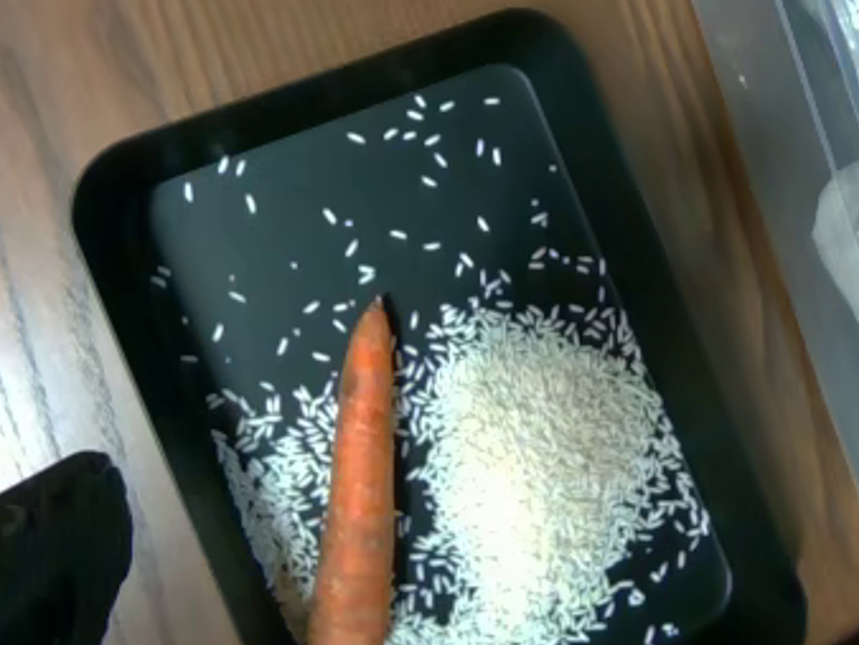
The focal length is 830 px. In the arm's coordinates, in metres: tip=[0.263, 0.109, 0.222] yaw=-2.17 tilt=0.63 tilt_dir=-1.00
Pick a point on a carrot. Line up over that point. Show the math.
Carrot: pixel (349, 618)
Where the gripper would land: (343, 360)
Gap right in the image ≈ 0.004 m
Gap up in the image ≈ -0.086 m
Image right, in the arm's axes = (cos(yaw), sin(yaw)) = (cos(-2.17), sin(-2.17)) = (-0.564, -0.826)
Image up, in the arm's axes = (-sin(yaw), cos(yaw)) = (0.826, -0.564)
Move = gap right · image right + gap up · image up = 0.004 · (-0.564, -0.826) + (-0.086) · (0.826, -0.564) = (-0.073, 0.045) m
Target = tip + move = (0.263, 0.109) + (-0.073, 0.045) = (0.190, 0.154) m
Distance to move = √((-0.073)² + 0.045²) = 0.086 m
Lined up before moving (within 0.02 m)? 0.086 ≥ 0.02, so no
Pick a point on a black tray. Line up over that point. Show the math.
Black tray: pixel (501, 64)
Where the gripper would land: (343, 360)
Gap right in the image ≈ 0.060 m
Gap up in the image ≈ 0.118 m
Image right, in the arm's axes = (cos(yaw), sin(yaw)) = (cos(-2.17), sin(-2.17)) = (-0.564, -0.826)
Image up, in the arm's axes = (-sin(yaw), cos(yaw)) = (0.826, -0.564)
Move = gap right · image right + gap up · image up = 0.060 · (-0.564, -0.826) + 0.118 · (0.826, -0.564) = (0.064, -0.116) m
Target = tip + move = (0.263, 0.109) + (0.064, -0.116) = (0.327, -0.007) m
Distance to move = √(0.064² + (-0.116)²) = 0.132 m
Lined up before moving (within 0.02 m)? 0.132 ≥ 0.02, so no
